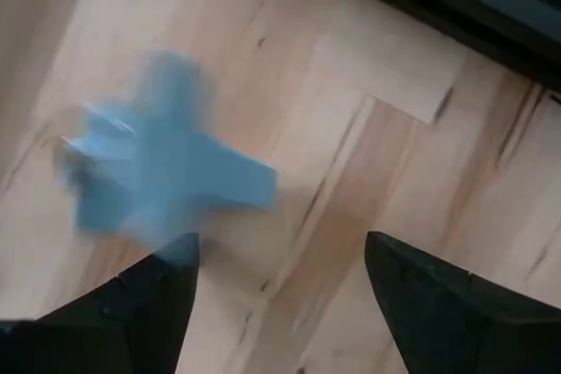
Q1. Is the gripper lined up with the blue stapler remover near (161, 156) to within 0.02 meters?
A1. no

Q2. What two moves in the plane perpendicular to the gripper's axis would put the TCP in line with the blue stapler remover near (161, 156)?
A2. left 4.0 centimeters, up 2.7 centimeters

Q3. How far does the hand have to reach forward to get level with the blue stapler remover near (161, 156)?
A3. about 0.7 centimeters

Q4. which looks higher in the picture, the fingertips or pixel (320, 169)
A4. pixel (320, 169)

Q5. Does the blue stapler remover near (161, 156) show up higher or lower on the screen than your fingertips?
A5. higher

